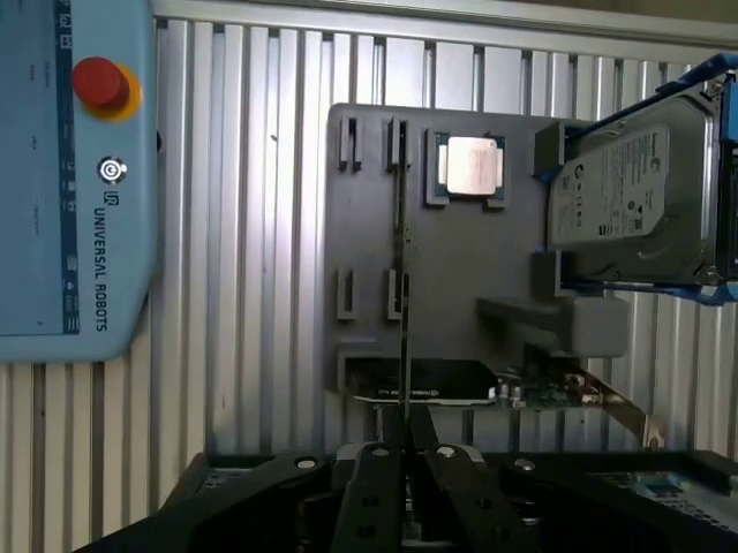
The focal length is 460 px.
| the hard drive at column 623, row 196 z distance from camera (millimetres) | 269 |
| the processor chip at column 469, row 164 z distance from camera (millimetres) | 336 |
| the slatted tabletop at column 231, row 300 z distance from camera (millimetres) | 339 |
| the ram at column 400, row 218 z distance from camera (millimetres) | 328 |
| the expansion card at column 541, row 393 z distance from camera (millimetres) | 293 |
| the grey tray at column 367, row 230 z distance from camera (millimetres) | 341 |
